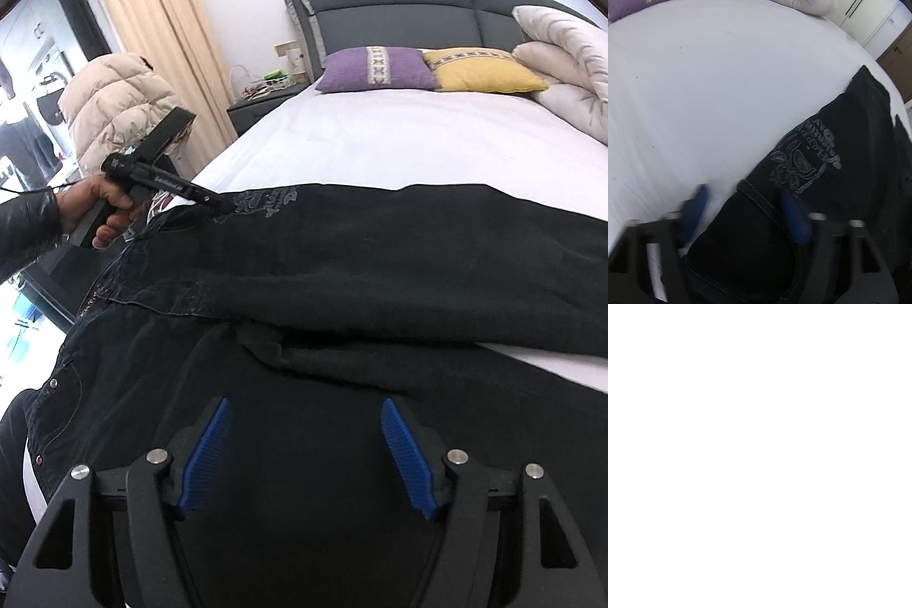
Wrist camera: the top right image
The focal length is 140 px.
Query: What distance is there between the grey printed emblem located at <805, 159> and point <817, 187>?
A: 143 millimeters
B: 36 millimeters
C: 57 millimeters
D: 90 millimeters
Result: B: 36 millimeters
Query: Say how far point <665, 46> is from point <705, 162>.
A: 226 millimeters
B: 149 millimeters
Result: A: 226 millimeters
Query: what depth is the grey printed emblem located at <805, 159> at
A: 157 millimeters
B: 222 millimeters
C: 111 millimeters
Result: A: 157 millimeters
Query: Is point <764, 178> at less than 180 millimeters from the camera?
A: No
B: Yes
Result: B: Yes
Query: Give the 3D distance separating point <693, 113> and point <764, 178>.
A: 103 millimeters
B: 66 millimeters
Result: A: 103 millimeters
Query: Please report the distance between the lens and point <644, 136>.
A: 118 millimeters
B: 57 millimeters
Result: A: 118 millimeters
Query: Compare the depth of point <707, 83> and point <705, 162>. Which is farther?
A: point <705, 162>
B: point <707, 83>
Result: B: point <707, 83>
